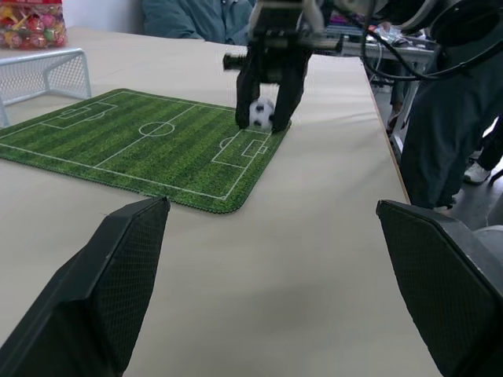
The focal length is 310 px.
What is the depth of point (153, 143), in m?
0.275
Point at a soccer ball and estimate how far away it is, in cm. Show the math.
Pixel: (261, 107)
Edge pixels: (260, 127), (262, 98)
Span in the image = √((262 − 260)² + (127 − 98)²) = 29 px
Physical span ≈ 2.5 cm
Distance from the camera = focal length × physical span ÷ span in the image = 310 × 2.5 ÷ 29 = 26.7 cm
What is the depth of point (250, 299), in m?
0.143
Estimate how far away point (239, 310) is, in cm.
13.7
